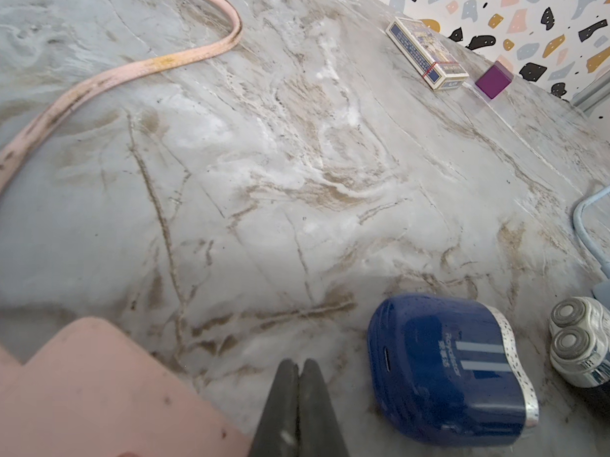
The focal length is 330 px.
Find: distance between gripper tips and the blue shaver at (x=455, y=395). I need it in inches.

I estimate 2.6 inches.

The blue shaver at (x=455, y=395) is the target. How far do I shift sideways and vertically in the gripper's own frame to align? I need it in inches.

Move 2.3 inches to the right and 1.2 inches down.

